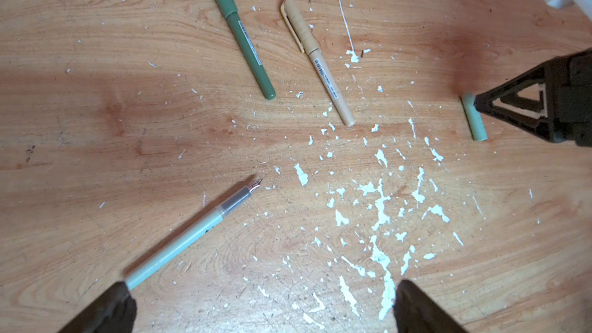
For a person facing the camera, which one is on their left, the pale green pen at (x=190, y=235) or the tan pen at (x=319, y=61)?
the tan pen
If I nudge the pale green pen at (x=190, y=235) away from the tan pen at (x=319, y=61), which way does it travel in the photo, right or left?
left
